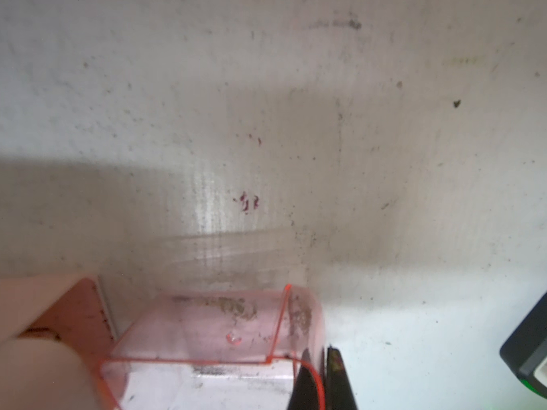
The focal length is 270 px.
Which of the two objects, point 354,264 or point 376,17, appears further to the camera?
point 354,264

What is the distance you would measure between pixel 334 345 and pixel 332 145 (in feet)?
0.292

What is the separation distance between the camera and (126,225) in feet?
0.345

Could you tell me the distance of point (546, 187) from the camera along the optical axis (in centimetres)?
10.0

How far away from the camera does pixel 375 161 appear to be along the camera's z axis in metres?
0.097

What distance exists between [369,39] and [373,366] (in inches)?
5.41

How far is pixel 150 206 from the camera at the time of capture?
0.338 ft

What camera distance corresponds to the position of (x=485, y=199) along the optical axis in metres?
0.101

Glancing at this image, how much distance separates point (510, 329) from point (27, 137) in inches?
8.43

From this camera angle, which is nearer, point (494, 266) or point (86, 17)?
point (86, 17)

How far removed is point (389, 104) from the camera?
0.091 meters

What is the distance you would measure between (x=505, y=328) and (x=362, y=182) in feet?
0.371

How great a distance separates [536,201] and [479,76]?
0.198 ft

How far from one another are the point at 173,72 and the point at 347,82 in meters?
0.054

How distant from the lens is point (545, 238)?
104 millimetres

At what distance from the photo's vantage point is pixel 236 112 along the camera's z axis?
0.305 ft

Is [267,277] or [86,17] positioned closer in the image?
[86,17]

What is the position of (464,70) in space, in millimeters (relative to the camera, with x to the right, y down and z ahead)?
(68, -45, 87)

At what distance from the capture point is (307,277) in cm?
11.3

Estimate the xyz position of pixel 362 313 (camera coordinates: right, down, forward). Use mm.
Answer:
(42, 48, 120)

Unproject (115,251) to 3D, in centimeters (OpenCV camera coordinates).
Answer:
(-5.6, 1.6, 10.9)
